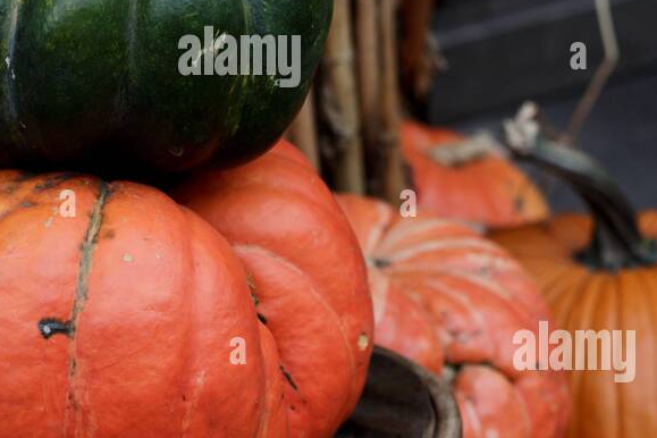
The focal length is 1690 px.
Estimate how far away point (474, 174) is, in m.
3.242
